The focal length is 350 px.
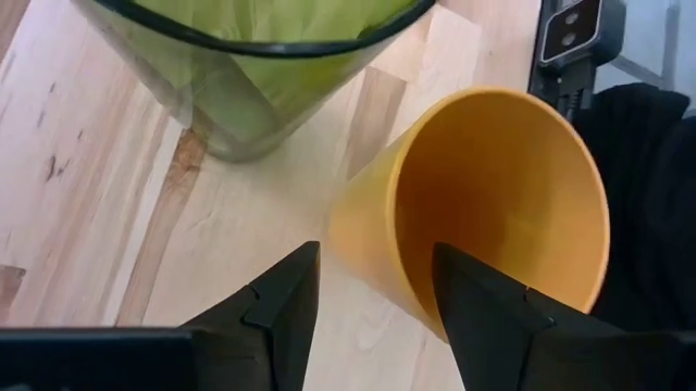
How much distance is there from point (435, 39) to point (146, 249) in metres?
0.239

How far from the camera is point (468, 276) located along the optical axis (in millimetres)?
82

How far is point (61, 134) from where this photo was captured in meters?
0.181

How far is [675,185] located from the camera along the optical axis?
44.5cm

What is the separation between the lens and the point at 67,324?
0.174 meters

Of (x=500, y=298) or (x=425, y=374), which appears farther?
(x=425, y=374)

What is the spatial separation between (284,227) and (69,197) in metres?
0.112

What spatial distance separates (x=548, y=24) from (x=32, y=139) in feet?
1.160

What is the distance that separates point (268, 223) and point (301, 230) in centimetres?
2.1

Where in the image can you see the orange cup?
(488,196)

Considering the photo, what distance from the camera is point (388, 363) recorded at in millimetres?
226

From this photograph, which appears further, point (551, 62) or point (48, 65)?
point (551, 62)

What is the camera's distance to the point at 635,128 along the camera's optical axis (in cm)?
49.0

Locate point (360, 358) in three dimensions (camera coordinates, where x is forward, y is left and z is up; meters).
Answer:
(0.221, -0.006, -0.101)

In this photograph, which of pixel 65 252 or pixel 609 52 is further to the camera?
pixel 609 52

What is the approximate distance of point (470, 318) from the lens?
3.20 inches

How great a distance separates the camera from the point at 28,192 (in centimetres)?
17.4

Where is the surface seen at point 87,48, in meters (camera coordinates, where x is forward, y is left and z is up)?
(0.189, 0.143, 0.082)
